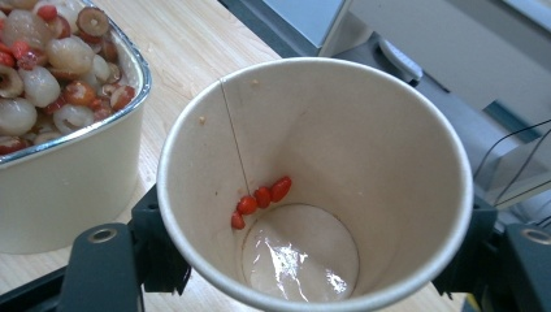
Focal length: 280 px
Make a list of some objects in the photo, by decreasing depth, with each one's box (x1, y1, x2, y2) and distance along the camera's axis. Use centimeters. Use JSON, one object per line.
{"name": "white food container", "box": [0, 22, 151, 254], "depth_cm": 16.2}
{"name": "red goji berry", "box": [12, 40, 31, 60], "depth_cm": 13.6}

